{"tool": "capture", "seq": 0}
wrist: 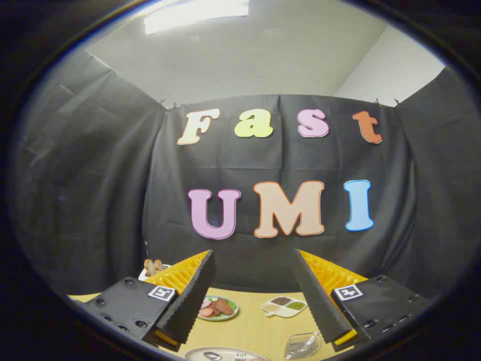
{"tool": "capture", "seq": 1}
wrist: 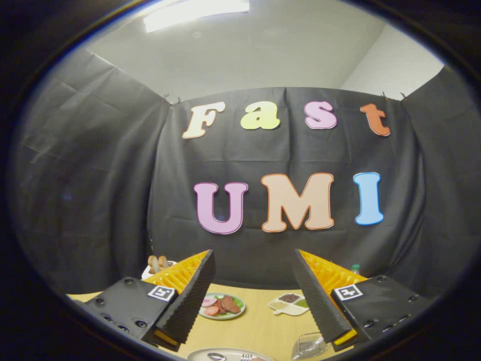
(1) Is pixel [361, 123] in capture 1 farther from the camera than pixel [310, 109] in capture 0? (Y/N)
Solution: N
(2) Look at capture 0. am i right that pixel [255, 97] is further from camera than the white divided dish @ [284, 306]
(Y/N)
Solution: Y
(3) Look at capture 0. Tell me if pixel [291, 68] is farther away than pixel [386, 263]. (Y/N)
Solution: Y
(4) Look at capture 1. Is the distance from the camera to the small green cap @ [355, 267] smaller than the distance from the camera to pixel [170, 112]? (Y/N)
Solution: Y
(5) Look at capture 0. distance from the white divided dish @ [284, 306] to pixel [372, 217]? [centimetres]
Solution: 62.3 cm
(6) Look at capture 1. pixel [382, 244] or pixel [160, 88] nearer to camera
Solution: Pixel [382, 244]
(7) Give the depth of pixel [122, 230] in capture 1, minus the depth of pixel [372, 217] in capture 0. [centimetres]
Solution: 12.9 cm
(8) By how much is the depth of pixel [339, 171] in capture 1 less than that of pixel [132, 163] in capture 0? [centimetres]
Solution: 20.3 cm
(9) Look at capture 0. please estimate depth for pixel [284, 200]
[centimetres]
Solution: 72.3 cm
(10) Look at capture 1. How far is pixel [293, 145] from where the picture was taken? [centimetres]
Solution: 75.0 cm
